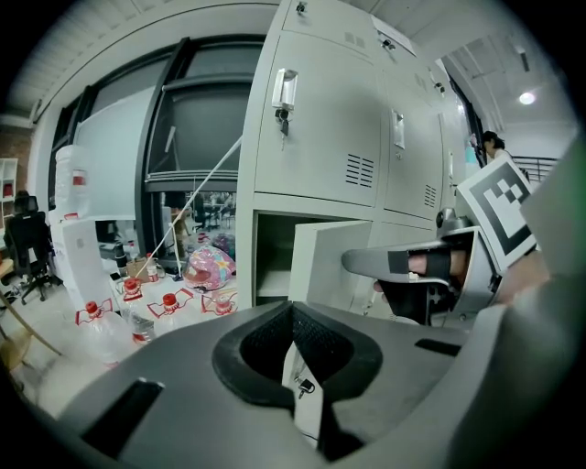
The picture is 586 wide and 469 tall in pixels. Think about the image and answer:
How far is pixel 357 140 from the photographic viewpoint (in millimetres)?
239

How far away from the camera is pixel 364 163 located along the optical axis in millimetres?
254

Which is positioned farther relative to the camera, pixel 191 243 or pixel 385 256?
pixel 191 243

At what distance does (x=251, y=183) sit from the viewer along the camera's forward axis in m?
0.226

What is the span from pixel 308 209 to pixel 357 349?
0.229 metres

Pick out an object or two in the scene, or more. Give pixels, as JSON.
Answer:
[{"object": "open locker door", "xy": [331, 266]}]

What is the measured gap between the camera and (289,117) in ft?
0.682

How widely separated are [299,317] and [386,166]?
0.349m

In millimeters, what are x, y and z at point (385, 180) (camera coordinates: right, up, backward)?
(211, 123, -272)

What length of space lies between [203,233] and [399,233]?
57.70 inches

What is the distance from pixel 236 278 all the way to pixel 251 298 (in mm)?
55

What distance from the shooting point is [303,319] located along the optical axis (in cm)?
8.9

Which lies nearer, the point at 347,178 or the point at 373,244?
the point at 347,178

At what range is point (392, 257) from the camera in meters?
0.102

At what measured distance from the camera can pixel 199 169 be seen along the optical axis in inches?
34.16

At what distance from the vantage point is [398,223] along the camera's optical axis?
0.306 metres

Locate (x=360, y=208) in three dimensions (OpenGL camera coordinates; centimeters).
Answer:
(14.3, 5.6, -27.5)

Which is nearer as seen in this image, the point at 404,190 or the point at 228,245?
the point at 404,190
